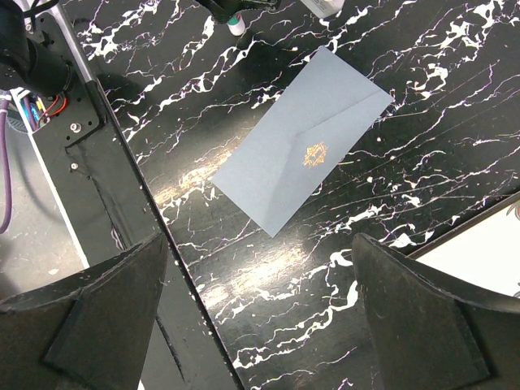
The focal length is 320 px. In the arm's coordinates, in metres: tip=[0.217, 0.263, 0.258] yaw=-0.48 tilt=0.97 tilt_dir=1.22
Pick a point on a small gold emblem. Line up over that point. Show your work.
Small gold emblem: at (314, 158)
Going straight down, the gripper lands at: (299, 230)
Offset right in the picture ~ 0.021 m
Offset up in the picture ~ 0.088 m
Picture right, in the arm's axes = (cos(yaw), sin(yaw)) = (cos(-0.48), sin(-0.48)) = (0.887, -0.462)
Picture up, in the arm's axes = (-sin(yaw), cos(yaw)) = (0.462, 0.887)
Move = offset right * picture right + offset up * picture up = 0.021 * (0.887, -0.462) + 0.088 * (0.462, 0.887) = (0.059, 0.068) m
Goal = tip + move = (0.217, 0.263) + (0.059, 0.068) = (0.276, 0.331) m
Length of the move = sqrt(0.059**2 + 0.068**2) = 0.090 m
Lined up already (within 0.02 m)? 0.090 >= 0.02, so no
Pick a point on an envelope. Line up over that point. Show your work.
Envelope: at (331, 103)
Going straight down, the gripper lands at: (299, 230)
Offset right in the picture ~ 0.042 m
Offset up in the picture ~ 0.154 m
Picture right, in the arm's axes = (cos(yaw), sin(yaw)) = (cos(-0.48), sin(-0.48)) = (0.887, -0.462)
Picture up, in the arm's axes = (-sin(yaw), cos(yaw)) = (0.462, 0.887)
Move = offset right * picture right + offset up * picture up = 0.042 * (0.887, -0.462) + 0.154 * (0.462, 0.887) = (0.108, 0.117) m
Goal = tip + move = (0.217, 0.263) + (0.108, 0.117) = (0.325, 0.380) m
Length of the move = sqrt(0.108**2 + 0.117**2) = 0.159 m
Lined up already (within 0.02 m)? 0.159 >= 0.02, so no
